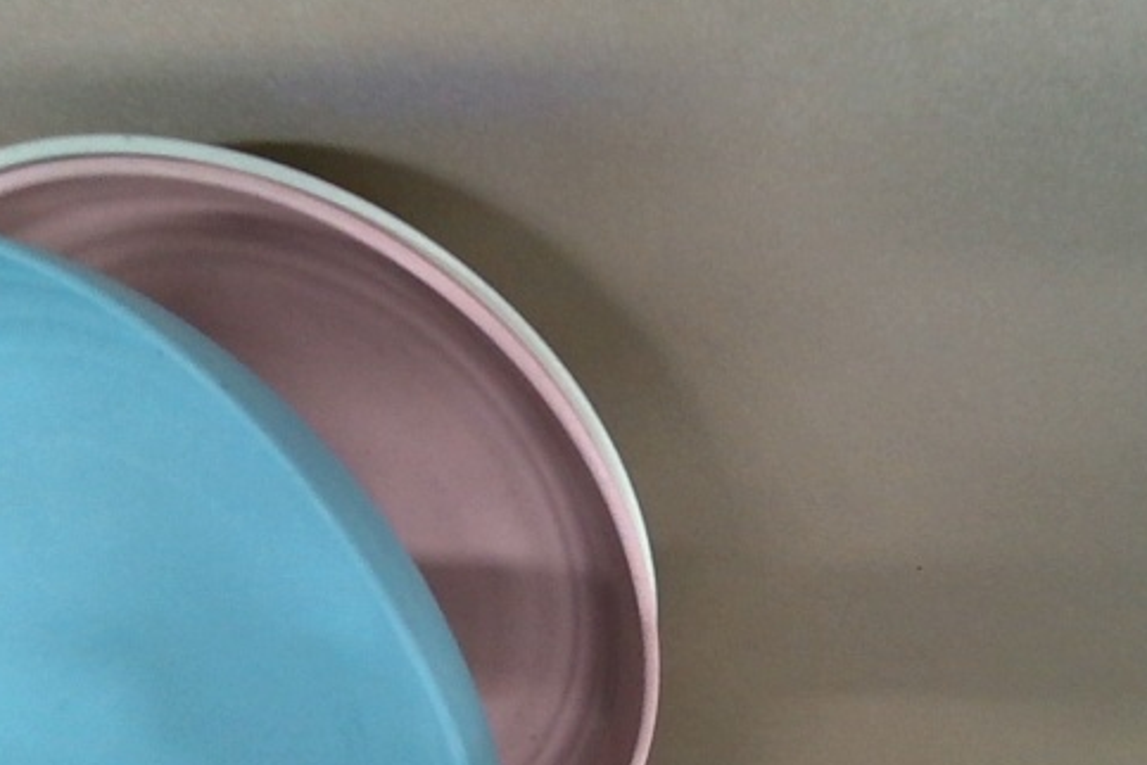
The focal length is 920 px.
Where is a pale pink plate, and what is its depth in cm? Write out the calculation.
Position in the image: (407, 362)
Endpoints: (72, 139), (654, 702)
Apparent span = √((654 − 72)² + (702 − 139)²) = 810 px
Real span ≈ 15.2 cm
Distance = focal length × real span / apparent span = 920 × 15.2 / 810 = 17.3 cm
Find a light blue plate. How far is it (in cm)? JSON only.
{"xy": [143, 706], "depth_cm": 18.5}
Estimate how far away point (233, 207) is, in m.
0.174
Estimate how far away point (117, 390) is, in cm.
15.3
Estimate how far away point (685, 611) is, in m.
0.220
